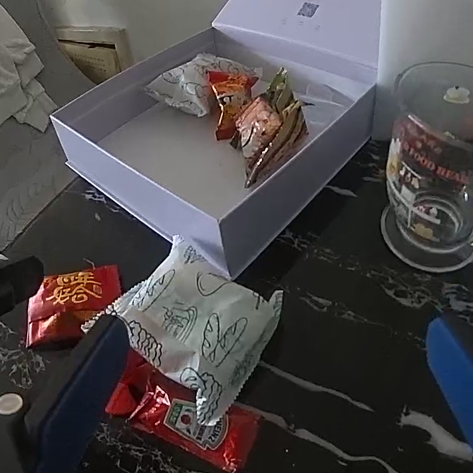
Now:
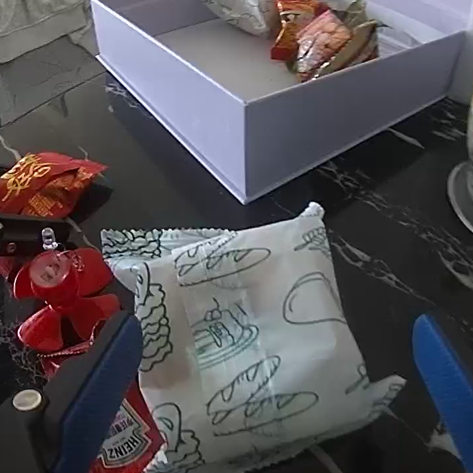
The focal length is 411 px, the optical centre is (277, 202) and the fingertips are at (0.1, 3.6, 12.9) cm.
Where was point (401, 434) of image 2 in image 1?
[379, 421]
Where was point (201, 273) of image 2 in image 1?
[221, 353]
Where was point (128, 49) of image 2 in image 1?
[98, 166]
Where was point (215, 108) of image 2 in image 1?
[193, 222]
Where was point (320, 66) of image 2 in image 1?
[261, 151]
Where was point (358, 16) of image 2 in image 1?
[284, 93]
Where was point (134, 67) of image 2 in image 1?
[106, 179]
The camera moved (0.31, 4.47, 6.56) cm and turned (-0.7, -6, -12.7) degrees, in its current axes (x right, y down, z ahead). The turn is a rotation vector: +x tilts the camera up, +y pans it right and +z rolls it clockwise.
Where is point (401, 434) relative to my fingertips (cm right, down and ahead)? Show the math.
Same point in image 1: (379, 421)
Lens distortion: too large to triangulate
Depth by eye ≈ 13.2 cm
Right of the camera ≈ 4.7 cm
Down from the camera ≈ 8.7 cm
From the fingertips = (right, down, depth) − fingertips = (4.7, 8.7, 13.2) − (0.1, 3.6, 12.9) = (4.6, 5.1, 0.3) cm
Between the fingers? no
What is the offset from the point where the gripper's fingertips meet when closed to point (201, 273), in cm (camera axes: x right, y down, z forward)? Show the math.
Same point in image 1: (221, 353)
Lens distortion: too large to triangulate
Depth by eye ≈ 12.8 cm
Right of the camera = (x − centre x) × depth / focal length = (201 − 277) × 12.8 / 411 = -2.4 cm
Down from the camera = (y − centre y) × depth / focal length = (273 − 202) × 12.8 / 411 = 2.2 cm
From the fingertips = (right, down, depth) − fingertips = (-2.4, 2.2, 12.8) − (0.1, 3.6, 12.9) = (-2.5, -1.4, -0.1) cm
Between the fingers? maybe
